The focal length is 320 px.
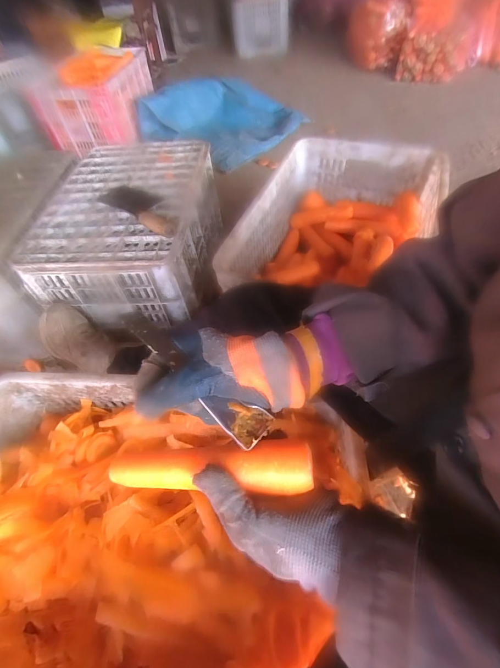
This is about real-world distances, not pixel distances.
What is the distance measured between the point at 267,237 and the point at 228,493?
0.625 m

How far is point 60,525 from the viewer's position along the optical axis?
15.80 inches

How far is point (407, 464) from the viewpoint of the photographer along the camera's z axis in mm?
304

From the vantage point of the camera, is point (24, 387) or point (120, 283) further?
point (120, 283)

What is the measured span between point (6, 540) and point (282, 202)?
801 mm

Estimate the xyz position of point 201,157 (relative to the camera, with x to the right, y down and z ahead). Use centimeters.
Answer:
(-11.8, -43.3, 78.8)

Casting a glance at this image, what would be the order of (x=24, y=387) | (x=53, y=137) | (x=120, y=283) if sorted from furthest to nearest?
(x=53, y=137) → (x=120, y=283) → (x=24, y=387)

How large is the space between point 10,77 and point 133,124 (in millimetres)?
768

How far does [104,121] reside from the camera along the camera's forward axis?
1.310m

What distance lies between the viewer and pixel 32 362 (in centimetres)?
72.4

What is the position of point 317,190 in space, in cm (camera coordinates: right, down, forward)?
(17.8, -37.6, 84.2)

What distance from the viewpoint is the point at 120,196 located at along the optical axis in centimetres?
71.8

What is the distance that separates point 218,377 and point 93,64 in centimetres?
159.6

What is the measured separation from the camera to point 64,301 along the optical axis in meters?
0.667

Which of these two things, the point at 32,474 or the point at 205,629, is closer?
the point at 205,629

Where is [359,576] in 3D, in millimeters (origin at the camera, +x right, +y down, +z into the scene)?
(70, 155, 206)

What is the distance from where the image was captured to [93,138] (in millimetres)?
1372

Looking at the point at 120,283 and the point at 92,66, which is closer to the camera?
the point at 120,283

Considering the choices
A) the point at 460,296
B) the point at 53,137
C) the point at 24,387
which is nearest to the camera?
the point at 460,296

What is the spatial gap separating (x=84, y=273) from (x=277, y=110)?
158.7cm

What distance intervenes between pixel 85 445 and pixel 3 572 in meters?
0.154

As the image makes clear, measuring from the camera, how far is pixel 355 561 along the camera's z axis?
211mm

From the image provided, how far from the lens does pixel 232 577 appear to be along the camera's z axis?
14.16 inches
